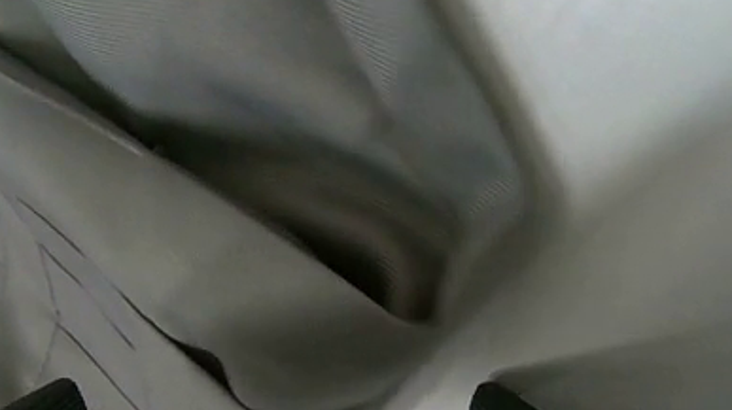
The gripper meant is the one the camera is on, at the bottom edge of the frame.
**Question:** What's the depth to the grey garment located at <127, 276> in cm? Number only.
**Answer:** 16.6

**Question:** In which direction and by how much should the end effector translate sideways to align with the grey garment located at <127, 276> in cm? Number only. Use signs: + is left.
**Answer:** 3.4

